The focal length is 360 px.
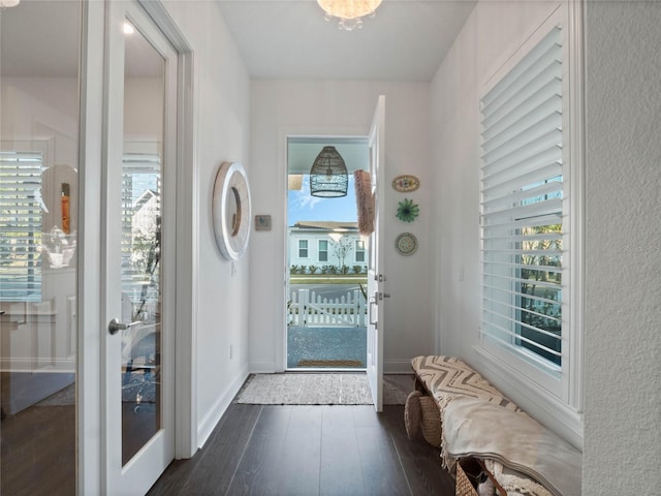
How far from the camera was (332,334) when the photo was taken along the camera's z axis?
529 cm

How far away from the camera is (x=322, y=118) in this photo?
11.7 ft

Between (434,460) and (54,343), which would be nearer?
(54,343)

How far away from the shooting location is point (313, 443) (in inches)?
88.5

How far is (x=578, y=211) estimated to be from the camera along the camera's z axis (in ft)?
4.55

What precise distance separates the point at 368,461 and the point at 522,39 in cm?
244

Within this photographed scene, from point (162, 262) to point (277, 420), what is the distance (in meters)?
1.43

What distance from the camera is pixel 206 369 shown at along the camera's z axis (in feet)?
7.61

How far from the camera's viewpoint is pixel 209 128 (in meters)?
2.36

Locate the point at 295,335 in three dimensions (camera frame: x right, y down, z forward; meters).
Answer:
(-0.51, 1.29, 5.24)

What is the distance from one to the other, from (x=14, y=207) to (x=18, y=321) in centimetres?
32

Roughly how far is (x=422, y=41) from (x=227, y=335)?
9.37 ft

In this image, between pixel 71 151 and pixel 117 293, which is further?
pixel 117 293

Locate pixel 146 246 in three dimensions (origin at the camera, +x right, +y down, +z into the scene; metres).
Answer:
(-0.91, -0.01, 1.75)

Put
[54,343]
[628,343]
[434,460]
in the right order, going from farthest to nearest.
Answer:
[434,460]
[54,343]
[628,343]

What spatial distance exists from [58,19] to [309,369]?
3.21 m

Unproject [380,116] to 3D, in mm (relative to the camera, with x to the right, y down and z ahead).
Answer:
(380, -998, 2691)

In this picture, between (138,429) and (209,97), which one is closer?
(138,429)

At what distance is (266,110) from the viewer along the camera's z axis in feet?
11.7

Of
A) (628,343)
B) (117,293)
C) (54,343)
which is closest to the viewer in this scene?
(628,343)

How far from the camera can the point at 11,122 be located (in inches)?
37.8

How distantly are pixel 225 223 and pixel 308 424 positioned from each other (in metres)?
1.54

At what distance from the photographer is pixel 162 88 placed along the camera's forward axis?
75.5 inches
